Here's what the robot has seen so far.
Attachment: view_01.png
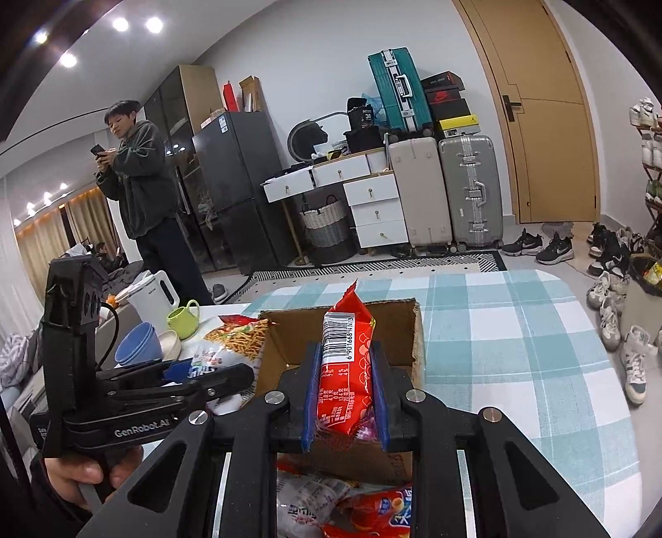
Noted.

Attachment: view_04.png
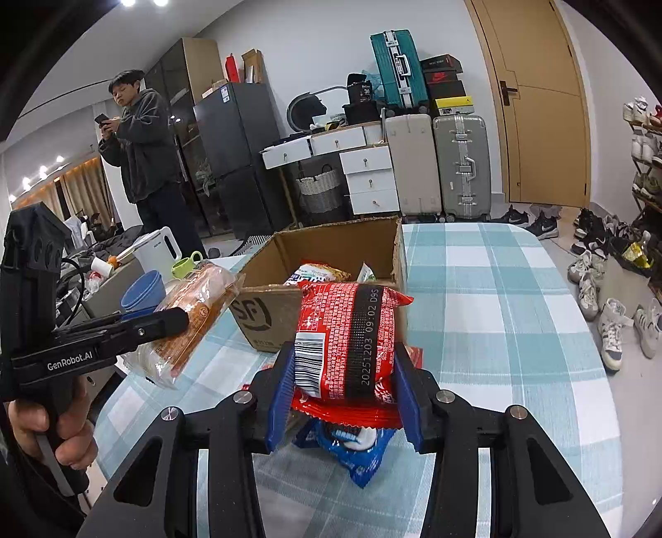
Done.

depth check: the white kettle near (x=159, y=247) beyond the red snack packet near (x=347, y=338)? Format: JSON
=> {"result": true}
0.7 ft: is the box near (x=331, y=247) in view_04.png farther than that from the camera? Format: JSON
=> {"result": true}
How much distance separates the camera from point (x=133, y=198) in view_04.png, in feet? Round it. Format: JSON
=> {"result_ft": 4}
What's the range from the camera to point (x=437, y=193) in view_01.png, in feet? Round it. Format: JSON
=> {"result_ft": 5}
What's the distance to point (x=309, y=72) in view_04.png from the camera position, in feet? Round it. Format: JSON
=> {"result_ft": 6}
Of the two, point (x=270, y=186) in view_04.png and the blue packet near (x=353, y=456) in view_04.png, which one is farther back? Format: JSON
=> {"result": "point (x=270, y=186) in view_04.png"}
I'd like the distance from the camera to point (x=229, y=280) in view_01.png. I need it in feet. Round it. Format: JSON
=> {"result_ft": 9}
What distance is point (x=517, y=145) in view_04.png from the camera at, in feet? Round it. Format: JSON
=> {"result_ft": 6}
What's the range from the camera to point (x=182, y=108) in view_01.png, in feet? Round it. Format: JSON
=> {"result_ft": 7}
